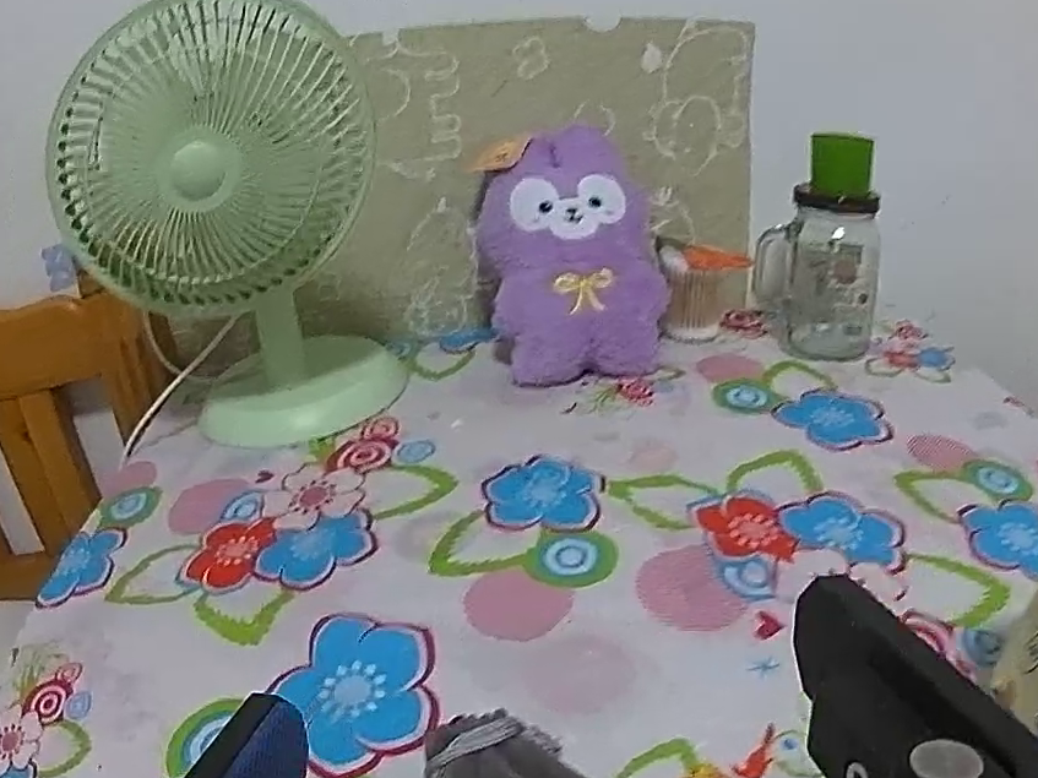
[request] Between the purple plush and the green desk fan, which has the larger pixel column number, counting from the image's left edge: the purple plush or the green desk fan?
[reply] the purple plush
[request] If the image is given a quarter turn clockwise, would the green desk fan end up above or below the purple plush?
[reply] above
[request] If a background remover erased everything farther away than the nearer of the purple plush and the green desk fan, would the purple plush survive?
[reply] no
